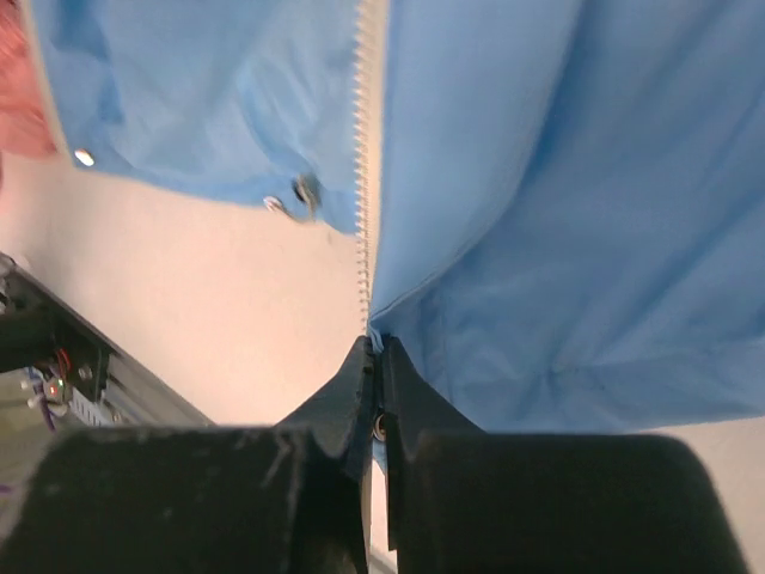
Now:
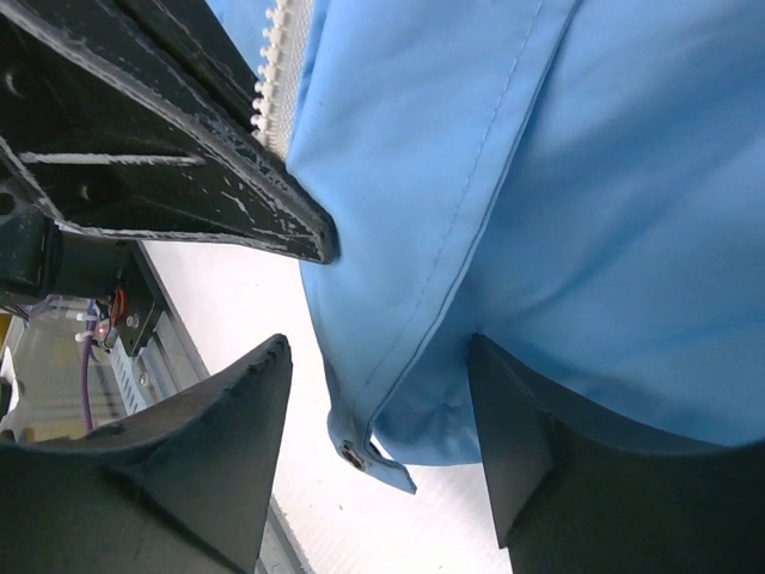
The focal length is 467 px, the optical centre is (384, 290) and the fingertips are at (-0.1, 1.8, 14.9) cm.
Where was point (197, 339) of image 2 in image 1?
[155, 368]
